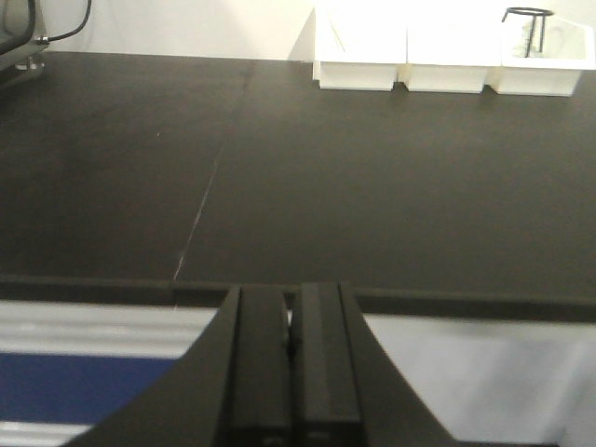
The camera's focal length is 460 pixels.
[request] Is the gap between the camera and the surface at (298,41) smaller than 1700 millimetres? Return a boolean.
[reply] true
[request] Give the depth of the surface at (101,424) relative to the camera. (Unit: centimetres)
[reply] Estimated at 6.6 centimetres.
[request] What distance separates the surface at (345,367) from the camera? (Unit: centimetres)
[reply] Depth: 8.5 centimetres.
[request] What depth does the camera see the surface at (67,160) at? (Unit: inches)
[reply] Approximately 21.5 inches.
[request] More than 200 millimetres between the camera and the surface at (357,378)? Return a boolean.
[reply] false
